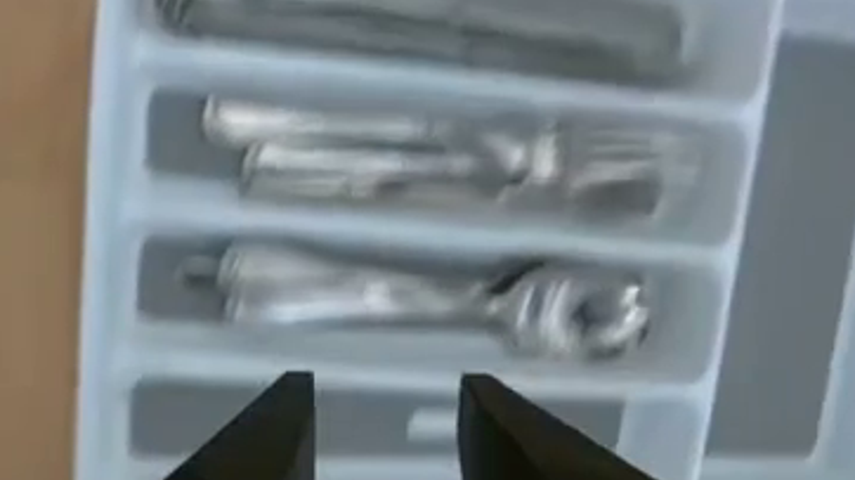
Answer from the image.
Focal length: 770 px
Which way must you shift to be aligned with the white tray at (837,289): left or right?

right

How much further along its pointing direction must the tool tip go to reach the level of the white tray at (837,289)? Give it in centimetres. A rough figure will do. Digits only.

26

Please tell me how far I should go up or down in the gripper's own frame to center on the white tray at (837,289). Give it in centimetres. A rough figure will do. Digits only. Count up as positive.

-9

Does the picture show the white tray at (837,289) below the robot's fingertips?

no

